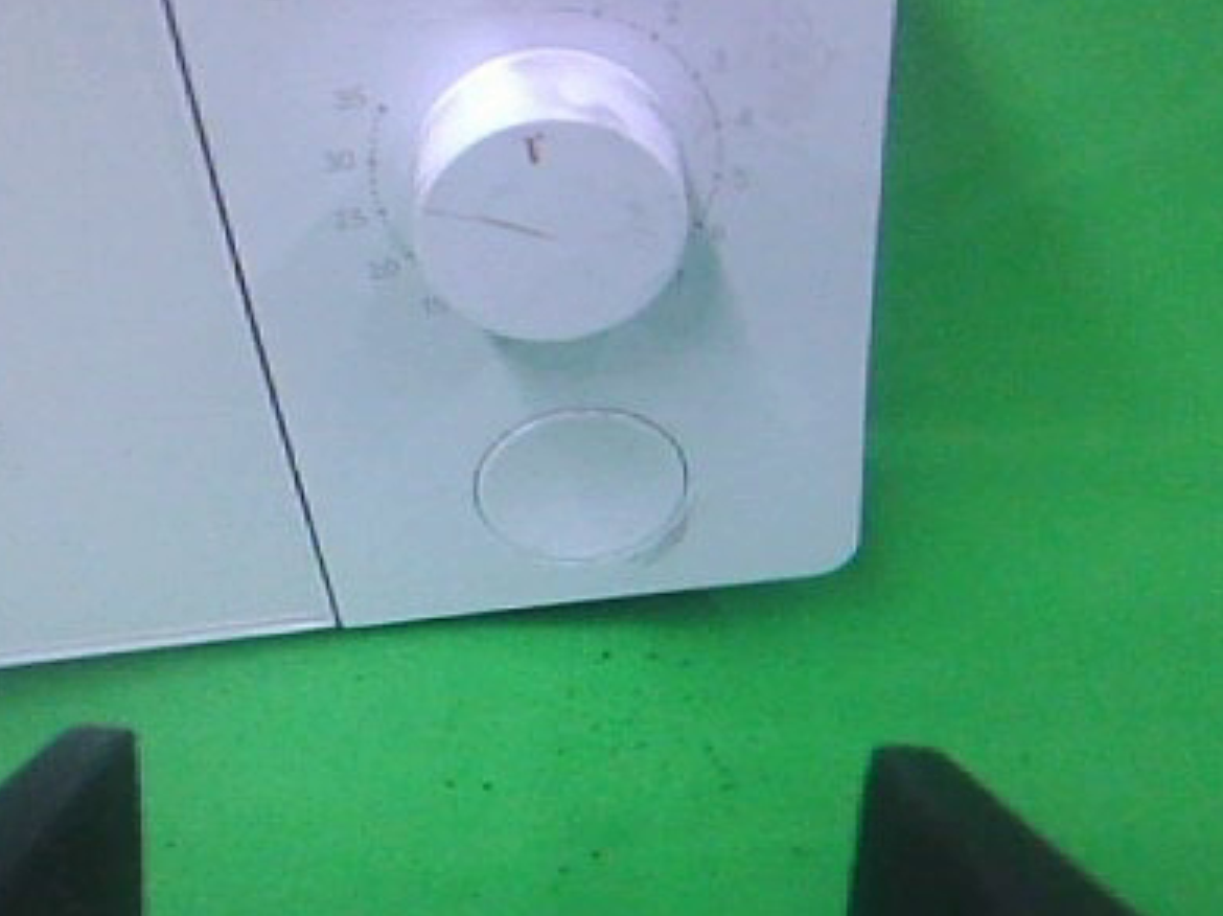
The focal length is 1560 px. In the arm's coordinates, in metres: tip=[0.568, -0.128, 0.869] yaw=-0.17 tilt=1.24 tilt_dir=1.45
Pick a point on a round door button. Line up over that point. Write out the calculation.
Round door button: pixel (587, 494)
Spot straight below the gripper: below the picture
Offset right in the picture ≈ 0.007 m
Offset up in the picture ≈ 0.117 m
Picture right, in the arm's axes = (cos(yaw), sin(yaw)) = (cos(-0.17), sin(-0.17)) = (0.986, -0.169)
Picture up, in the arm's axes = (-sin(yaw), cos(yaw)) = (0.169, 0.986)
Move = offset right × picture right + offset up × picture up = 0.007 × (0.986, -0.169) + 0.117 × (0.169, 0.986) = (0.027, 0.114) m
New position = tip + move = (0.568, -0.128) + (0.027, 0.114) = (0.595, -0.014) m
Distance to move = √(0.027² + 0.114²) = 0.117 m
Lined up before moving (within 0.02 m)? 0.117 ≥ 0.02, so no
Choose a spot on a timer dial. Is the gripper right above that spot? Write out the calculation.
Timer dial: pixel (556, 192)
Spot straight below the gripper: below the picture
Offset right in the picture ≈ 0.007 m
Offset up in the picture ≈ 0.101 m
Picture right, in the arm's axes = (cos(yaw), sin(yaw)) = (cos(-0.17), sin(-0.17)) = (0.986, -0.169)
Picture up, in the arm's axes = (-sin(yaw), cos(yaw)) = (0.169, 0.986)
Move = offset right × picture right + offset up × picture up = 0.007 × (0.986, -0.169) + 0.101 × (0.169, 0.986) = (0.024, 0.098) m
New position = tip + move = (0.568, -0.128) + (0.024, 0.098) = (0.592, -0.030) m
Distance to move = √(0.024² + 0.098²) = 0.101 m
Lined up (within 0.02 m)? 0.101 ≥ 0.02, so no
